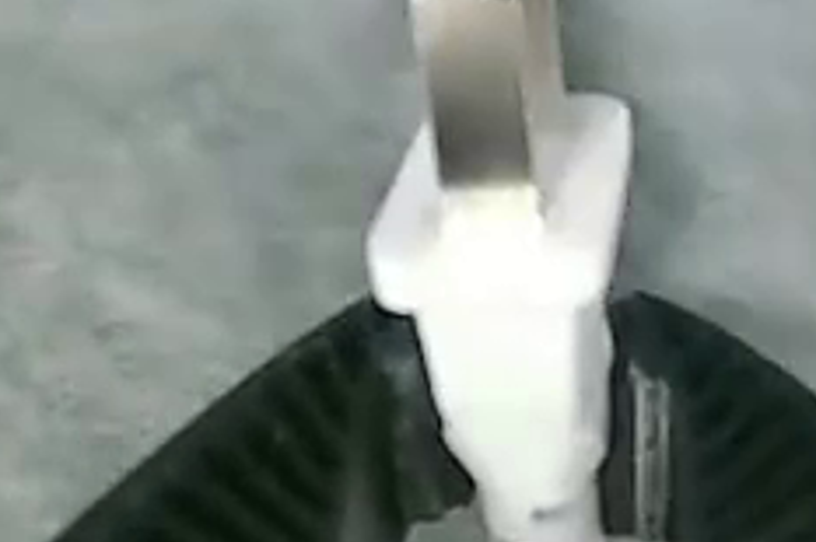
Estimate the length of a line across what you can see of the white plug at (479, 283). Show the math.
Actual span ≈ 1.6 cm
Opposite edges: (373, 277), (608, 292)
Apparent span = √((608 − 373)² + (292 − 277)²) = 235 px
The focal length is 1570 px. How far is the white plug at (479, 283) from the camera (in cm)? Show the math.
Depth = focal length × actual span ÷ apparent span = 1570 × 1.6 ÷ 235 = 10.7 cm
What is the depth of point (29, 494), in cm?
13.6
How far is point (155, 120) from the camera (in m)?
0.120
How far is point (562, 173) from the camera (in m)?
0.113
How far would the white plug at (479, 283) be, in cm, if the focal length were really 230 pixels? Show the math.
Depth = focal length × actual span ÷ apparent span = 230 × 1.6 ÷ 235 = 1.6 cm
